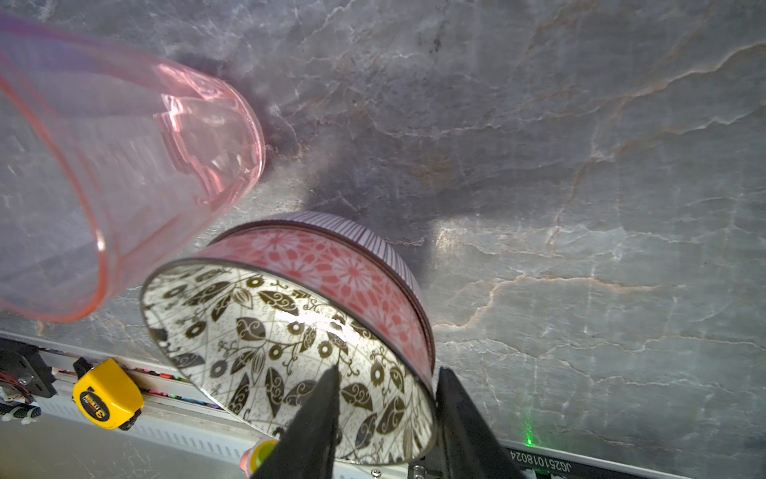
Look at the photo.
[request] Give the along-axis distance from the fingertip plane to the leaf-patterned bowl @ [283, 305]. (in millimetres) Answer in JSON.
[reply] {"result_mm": 53}
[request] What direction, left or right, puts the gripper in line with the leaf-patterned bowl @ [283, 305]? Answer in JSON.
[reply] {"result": "left"}
